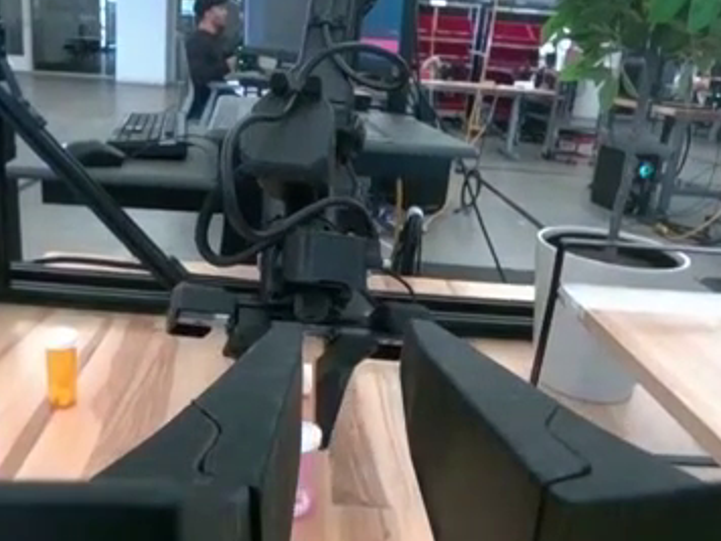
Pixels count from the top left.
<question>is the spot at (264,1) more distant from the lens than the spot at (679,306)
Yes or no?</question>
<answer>yes</answer>
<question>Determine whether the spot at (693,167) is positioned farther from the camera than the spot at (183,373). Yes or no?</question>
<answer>yes</answer>
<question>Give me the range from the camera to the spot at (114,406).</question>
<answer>54 cm</answer>
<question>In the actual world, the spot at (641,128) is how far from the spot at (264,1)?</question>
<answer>92 cm</answer>
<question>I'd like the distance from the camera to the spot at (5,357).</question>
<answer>58 cm</answer>
